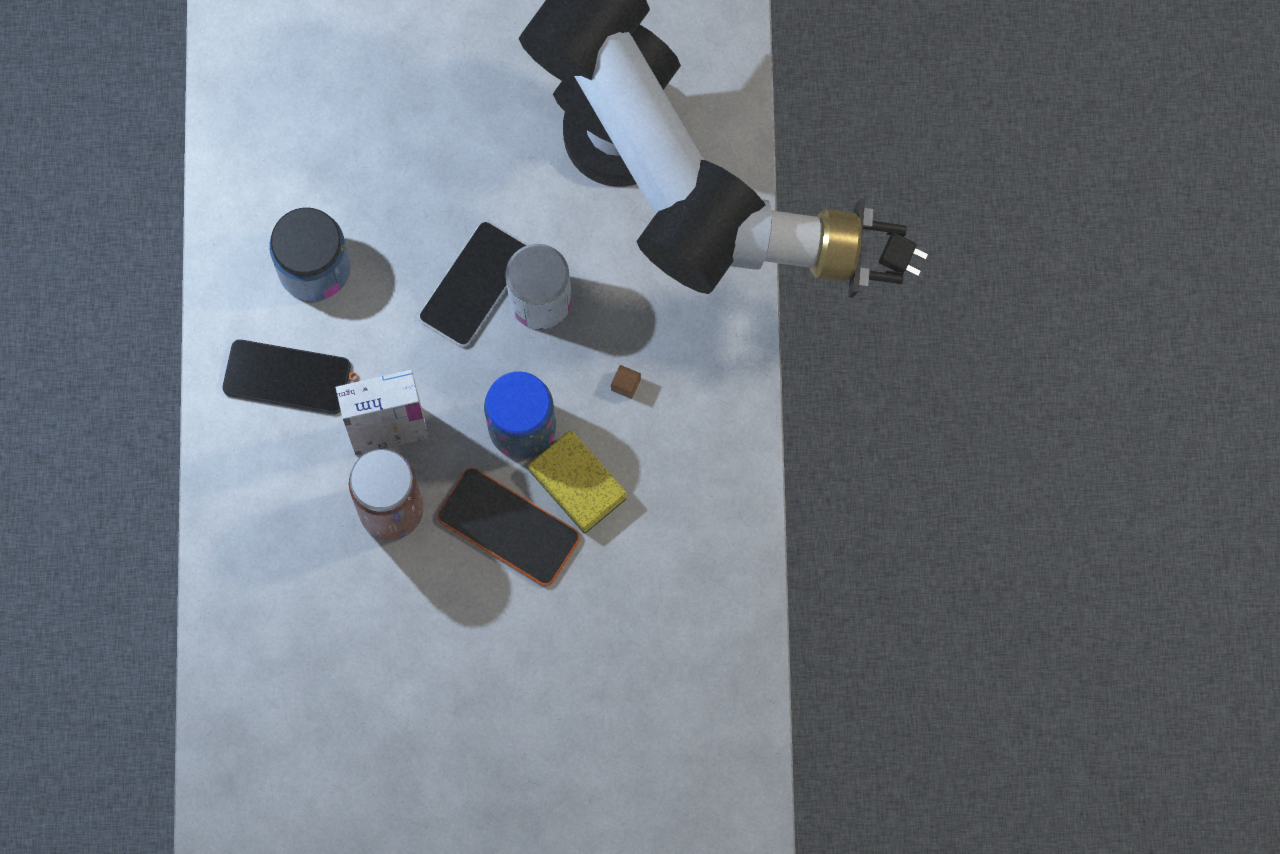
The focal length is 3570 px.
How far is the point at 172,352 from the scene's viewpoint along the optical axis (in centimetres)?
496.1

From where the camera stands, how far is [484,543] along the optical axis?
4173 millimetres

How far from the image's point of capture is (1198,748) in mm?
4803

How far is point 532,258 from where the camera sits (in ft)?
13.633

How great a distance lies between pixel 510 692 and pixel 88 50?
55.64 inches

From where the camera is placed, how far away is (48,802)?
4801 millimetres

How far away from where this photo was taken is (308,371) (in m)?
4.229

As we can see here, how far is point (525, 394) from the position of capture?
4.110m

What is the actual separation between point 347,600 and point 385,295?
373 millimetres

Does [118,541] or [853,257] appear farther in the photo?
[118,541]

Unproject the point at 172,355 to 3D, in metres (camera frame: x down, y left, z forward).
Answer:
(-0.099, 0.649, 4.960)

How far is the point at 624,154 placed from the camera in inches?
157.24

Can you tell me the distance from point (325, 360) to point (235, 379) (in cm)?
10.9

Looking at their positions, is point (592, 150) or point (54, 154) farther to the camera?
point (54, 154)

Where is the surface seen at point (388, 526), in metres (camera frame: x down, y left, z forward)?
(0.114, 0.289, 4.111)

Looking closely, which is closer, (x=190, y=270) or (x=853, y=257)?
(x=853, y=257)

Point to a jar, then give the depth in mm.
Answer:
(520, 415), 4104 mm

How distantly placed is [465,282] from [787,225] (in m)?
0.459

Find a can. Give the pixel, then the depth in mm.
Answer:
[539,286], 4146 mm
